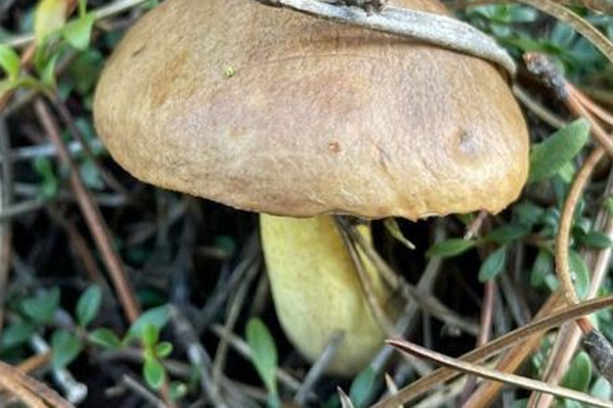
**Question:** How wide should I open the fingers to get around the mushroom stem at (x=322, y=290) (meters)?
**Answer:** 0.019 meters

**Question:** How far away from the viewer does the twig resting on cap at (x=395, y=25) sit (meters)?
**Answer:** 0.203 meters

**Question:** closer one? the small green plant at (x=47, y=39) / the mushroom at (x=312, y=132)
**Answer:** the mushroom

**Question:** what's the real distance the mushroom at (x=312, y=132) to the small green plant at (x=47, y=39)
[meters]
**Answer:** 0.064 meters

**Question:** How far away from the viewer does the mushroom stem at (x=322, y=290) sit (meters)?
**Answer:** 0.238 meters

